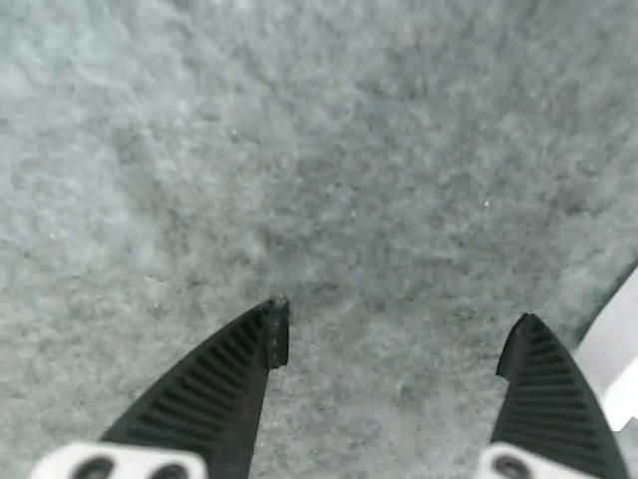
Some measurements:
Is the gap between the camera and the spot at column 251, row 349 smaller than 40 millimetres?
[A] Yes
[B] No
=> B
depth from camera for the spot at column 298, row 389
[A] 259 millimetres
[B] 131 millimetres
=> B
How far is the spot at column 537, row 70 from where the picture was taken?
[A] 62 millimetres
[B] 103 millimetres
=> B
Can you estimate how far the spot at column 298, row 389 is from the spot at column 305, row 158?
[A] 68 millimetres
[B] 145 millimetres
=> A
